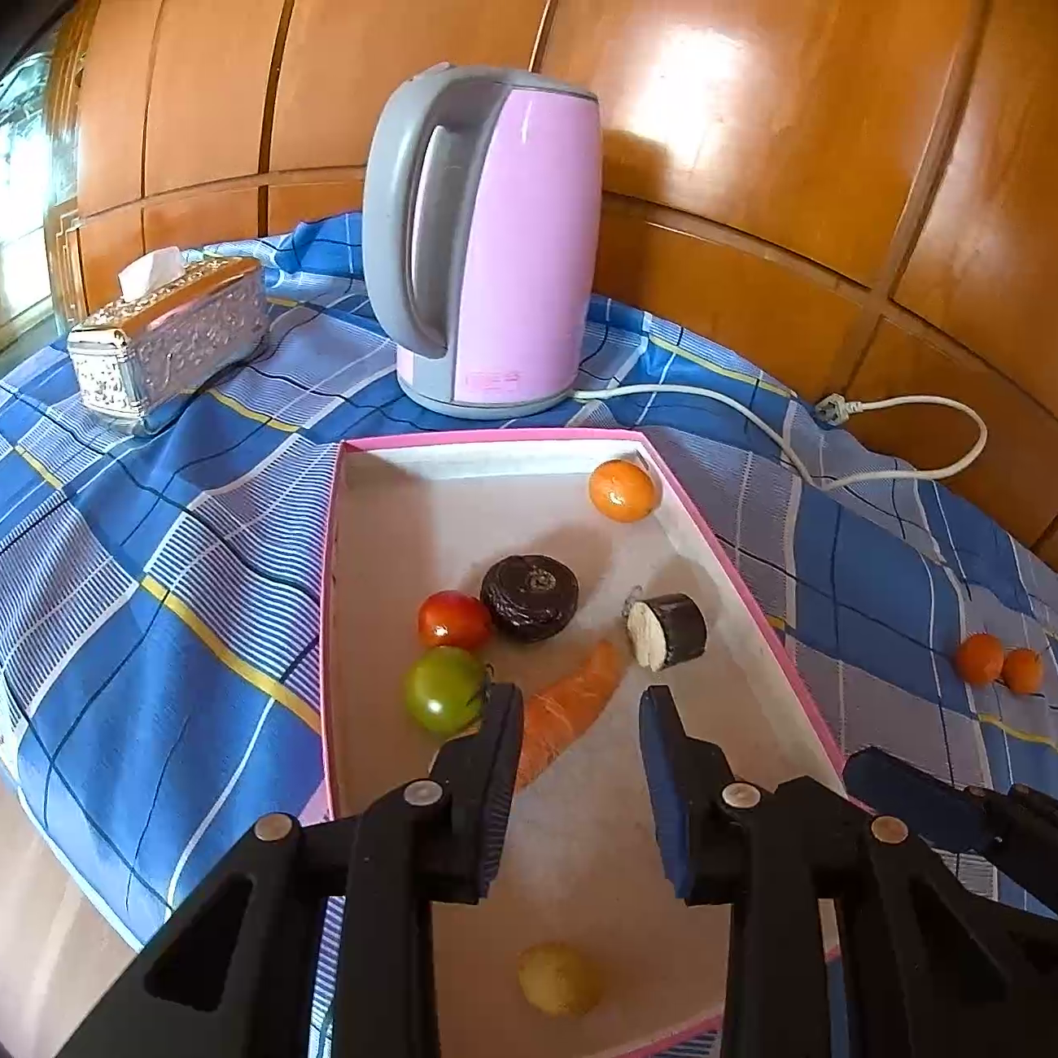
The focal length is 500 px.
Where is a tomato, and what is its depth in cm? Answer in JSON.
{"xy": [449, 618], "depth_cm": 19.3}
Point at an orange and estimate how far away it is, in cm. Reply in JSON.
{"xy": [621, 490], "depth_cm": 27.1}
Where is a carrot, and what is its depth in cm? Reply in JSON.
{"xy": [562, 710], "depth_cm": 17.4}
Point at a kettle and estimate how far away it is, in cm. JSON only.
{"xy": [481, 215], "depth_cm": 22.8}
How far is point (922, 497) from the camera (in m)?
0.427
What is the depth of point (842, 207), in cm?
32.4
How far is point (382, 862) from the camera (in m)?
0.060
